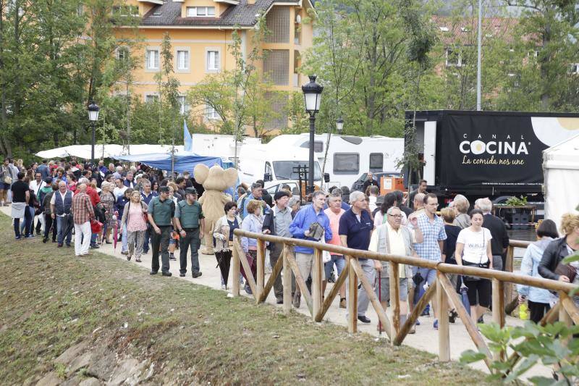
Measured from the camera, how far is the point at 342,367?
8414 mm

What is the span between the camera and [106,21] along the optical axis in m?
53.2

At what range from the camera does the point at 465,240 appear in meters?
10.5

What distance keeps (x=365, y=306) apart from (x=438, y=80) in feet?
111

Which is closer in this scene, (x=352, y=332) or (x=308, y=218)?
(x=352, y=332)

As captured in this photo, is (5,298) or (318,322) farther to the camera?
(5,298)

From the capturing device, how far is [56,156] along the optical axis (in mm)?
42594

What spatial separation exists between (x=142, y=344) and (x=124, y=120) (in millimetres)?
29577

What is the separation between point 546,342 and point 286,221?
9358mm

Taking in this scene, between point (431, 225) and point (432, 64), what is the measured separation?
76.5 ft

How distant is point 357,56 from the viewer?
112 feet

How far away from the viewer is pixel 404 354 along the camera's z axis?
337 inches

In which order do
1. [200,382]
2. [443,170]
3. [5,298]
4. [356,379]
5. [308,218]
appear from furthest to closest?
1. [443,170]
2. [5,298]
3. [308,218]
4. [200,382]
5. [356,379]

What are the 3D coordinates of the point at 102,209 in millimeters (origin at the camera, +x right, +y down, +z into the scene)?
(-4416, 393, 19875)

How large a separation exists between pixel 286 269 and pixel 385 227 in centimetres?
161

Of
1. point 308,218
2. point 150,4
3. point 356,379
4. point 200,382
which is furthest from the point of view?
point 150,4

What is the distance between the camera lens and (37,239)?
22.8 m

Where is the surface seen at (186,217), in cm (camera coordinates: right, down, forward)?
(-185, 44, 1512)

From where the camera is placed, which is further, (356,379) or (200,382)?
(200,382)

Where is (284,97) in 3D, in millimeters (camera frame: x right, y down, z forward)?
(-300, -6094, 53719)

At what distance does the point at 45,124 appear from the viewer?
155ft

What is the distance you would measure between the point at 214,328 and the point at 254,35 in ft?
60.4

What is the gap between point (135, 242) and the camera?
1828 cm
